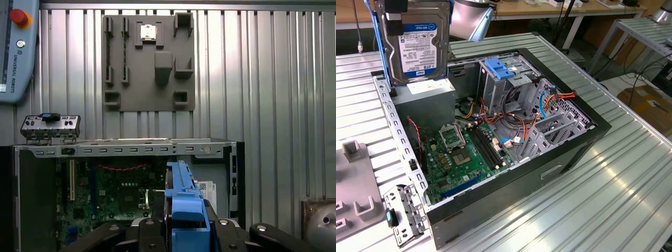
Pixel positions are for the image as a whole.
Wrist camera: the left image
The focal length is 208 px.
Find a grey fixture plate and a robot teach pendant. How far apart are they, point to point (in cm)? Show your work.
Grey fixture plate: at (148, 63), depth ≈ 46.6 cm
Robot teach pendant: at (16, 52), depth ≈ 42.6 cm
Offset across the image ≈ 27.2 cm
Depth offset = 46.6 - 42.6 = 4.0 cm
Total distance = √(offset across the image² + depth offset²) = √(27.2² + 4.0²) = 27.5 cm
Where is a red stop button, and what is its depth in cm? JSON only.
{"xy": [18, 17], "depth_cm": 41.0}
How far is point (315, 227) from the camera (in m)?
0.463
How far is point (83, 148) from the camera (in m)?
0.298
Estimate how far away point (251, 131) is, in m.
0.483
